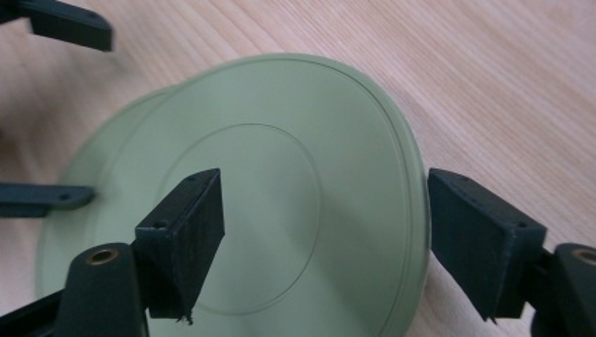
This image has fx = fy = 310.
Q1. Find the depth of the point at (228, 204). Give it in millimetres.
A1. ~125 mm

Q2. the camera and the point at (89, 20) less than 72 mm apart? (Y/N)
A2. N

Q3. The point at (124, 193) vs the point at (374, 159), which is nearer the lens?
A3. The point at (374, 159)

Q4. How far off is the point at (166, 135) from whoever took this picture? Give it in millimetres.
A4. ~157 mm

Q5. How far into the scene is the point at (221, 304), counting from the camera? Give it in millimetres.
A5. ~107 mm

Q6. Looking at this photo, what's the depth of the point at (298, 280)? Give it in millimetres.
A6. ~99 mm

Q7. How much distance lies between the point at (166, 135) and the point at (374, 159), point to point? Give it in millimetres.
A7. ~110 mm

